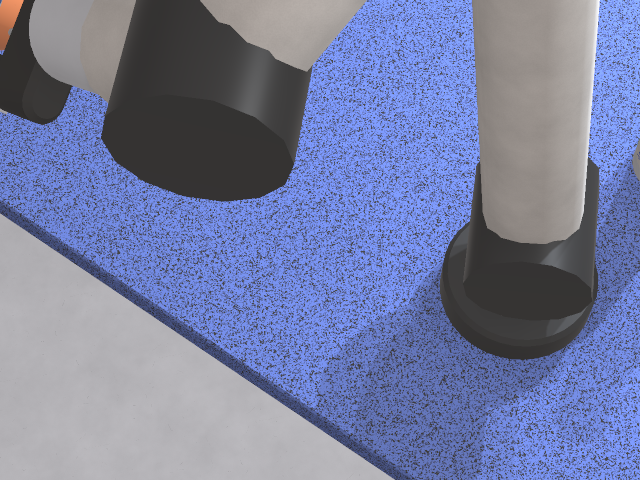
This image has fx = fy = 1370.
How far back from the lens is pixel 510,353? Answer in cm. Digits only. 110.7
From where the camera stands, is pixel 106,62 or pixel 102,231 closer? pixel 106,62
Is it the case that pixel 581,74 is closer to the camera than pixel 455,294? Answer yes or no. yes
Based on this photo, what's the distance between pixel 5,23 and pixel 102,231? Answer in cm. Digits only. 31.5
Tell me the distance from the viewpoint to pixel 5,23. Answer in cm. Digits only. 89.2
